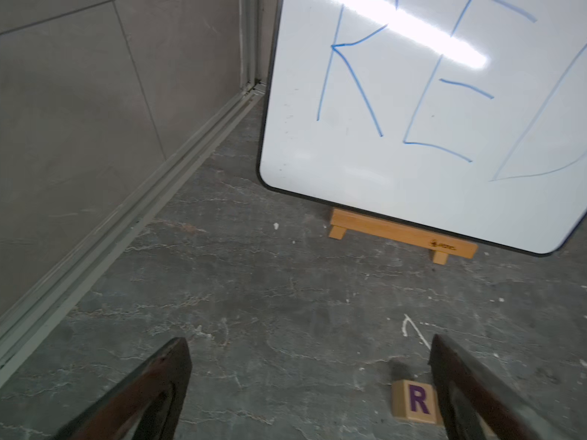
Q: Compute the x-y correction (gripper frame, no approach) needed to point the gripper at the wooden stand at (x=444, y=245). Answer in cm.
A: right: 17.3 / down: 8.8
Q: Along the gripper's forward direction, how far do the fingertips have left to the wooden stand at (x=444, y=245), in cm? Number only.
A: 20.4
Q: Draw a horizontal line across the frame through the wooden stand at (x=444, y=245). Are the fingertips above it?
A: no
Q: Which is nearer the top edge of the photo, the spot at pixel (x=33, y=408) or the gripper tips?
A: the gripper tips
